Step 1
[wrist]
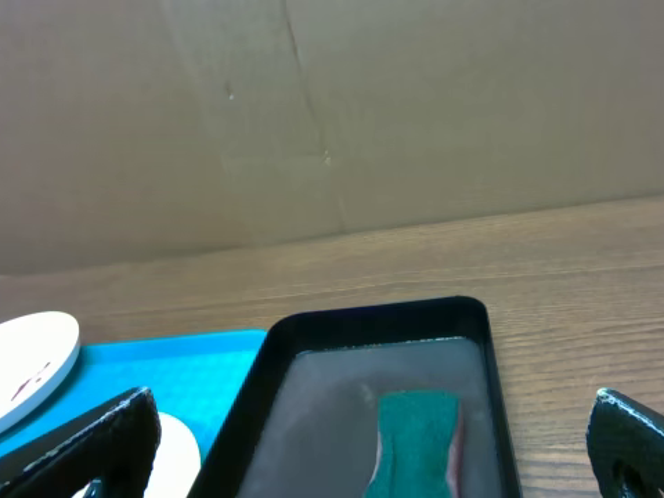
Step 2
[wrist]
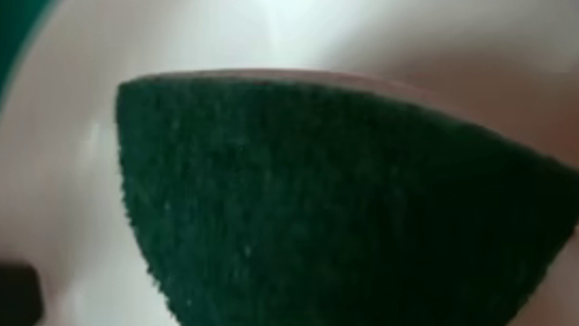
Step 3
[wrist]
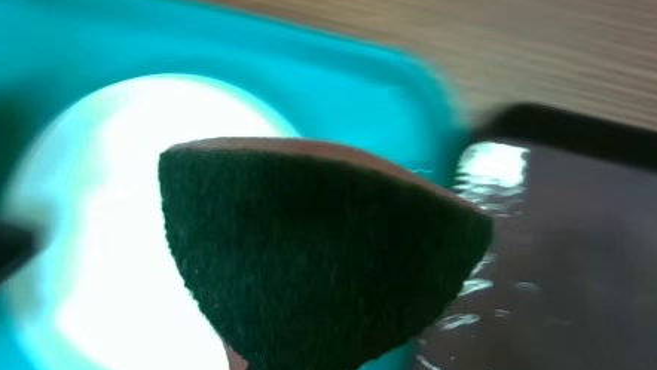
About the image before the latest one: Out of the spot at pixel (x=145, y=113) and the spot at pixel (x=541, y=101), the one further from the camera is the spot at pixel (x=541, y=101).
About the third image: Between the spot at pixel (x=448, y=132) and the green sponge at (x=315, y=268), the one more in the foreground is the green sponge at (x=315, y=268).
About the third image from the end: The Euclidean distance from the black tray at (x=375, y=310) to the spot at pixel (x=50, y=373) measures 322 millimeters.
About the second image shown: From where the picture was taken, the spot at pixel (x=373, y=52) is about 130 millimeters away.
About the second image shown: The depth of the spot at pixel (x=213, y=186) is 81 millimeters.
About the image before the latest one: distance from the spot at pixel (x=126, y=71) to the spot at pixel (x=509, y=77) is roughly 84 millimeters
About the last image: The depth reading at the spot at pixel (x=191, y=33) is 273 millimeters.
